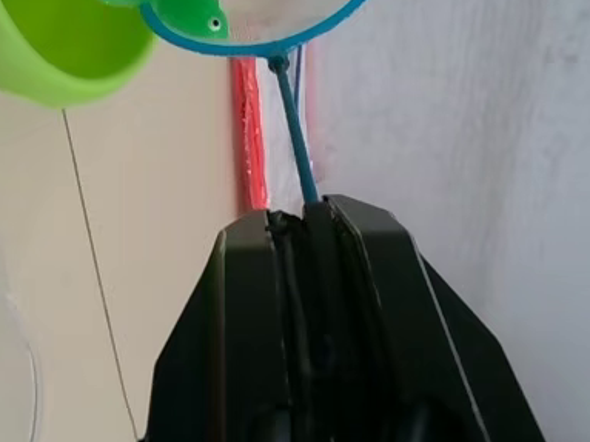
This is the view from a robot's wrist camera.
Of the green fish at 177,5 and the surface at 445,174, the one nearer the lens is the green fish at 177,5.
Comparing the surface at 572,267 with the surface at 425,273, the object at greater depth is the surface at 572,267.
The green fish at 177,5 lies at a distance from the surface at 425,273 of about 135 millimetres.
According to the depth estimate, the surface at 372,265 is 70 millimetres from the camera.
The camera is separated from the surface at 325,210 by 86 millimetres.
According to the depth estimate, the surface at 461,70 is 690 millimetres from the camera.
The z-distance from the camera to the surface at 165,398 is 61 millimetres.
